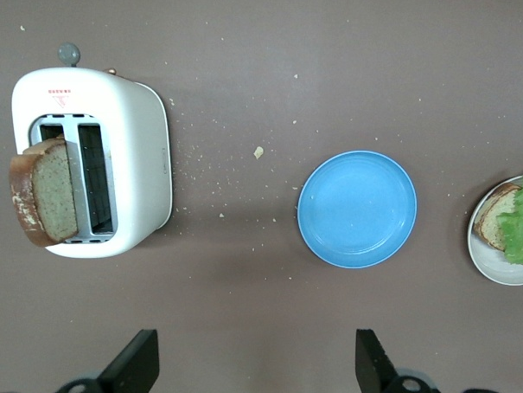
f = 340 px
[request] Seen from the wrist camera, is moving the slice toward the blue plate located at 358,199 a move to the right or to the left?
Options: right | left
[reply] right
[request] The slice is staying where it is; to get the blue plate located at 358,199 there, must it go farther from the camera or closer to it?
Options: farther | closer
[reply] closer
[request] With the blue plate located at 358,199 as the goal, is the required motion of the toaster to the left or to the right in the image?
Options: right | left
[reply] right
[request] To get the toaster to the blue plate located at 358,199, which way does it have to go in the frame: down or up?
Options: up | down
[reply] down
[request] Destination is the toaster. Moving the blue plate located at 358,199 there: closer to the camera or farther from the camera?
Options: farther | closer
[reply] closer
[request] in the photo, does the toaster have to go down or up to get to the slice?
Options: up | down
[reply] down
